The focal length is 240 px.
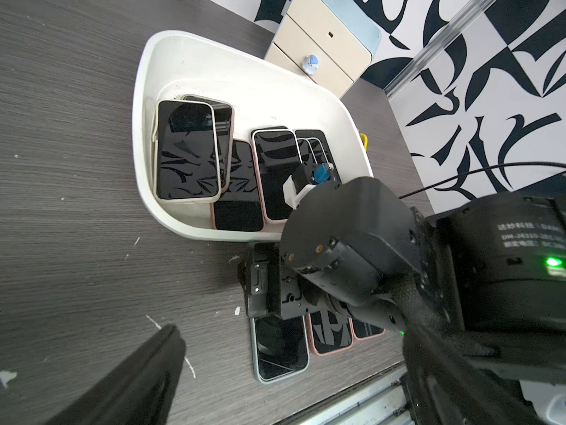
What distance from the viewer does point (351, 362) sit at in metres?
0.35

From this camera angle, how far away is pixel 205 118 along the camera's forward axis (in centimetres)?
35.3

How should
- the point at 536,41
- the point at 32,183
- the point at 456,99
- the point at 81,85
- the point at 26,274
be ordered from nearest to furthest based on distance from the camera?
the point at 26,274
the point at 32,183
the point at 81,85
the point at 536,41
the point at 456,99

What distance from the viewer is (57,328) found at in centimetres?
21.6

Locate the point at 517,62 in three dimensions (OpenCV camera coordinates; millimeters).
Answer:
(570, -342, 549)

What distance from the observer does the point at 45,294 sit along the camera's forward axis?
22.0 centimetres

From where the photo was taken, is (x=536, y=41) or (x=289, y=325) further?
(x=536, y=41)

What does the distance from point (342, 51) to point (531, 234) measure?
1.451 feet

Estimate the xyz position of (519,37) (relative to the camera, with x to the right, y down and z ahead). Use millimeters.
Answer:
(572, -396, 543)

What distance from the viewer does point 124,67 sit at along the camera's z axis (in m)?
0.34

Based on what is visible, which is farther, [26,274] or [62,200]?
[62,200]

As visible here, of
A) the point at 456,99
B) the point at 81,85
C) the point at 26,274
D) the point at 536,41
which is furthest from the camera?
the point at 456,99

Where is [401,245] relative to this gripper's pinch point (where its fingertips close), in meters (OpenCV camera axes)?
(0.059, -0.031, 0.025)

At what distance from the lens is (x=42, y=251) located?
0.23 m

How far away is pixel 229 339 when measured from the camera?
0.28 metres

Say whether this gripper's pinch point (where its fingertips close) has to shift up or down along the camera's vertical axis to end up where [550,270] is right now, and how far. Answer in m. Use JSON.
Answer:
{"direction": "up", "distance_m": 0.024}

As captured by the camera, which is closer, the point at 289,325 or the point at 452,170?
the point at 289,325

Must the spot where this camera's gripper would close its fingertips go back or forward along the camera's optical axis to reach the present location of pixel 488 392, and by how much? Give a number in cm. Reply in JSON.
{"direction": "back", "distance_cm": 3.5}

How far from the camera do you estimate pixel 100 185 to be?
0.27 meters

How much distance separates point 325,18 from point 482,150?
524 millimetres

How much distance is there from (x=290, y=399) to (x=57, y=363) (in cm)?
23.4

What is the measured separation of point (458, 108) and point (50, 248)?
897 millimetres

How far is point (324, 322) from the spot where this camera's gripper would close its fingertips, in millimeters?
274

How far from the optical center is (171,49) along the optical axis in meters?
0.32

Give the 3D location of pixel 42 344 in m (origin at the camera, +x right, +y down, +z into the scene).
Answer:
(-0.203, 0.104, 0.208)

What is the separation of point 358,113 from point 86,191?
0.66 m
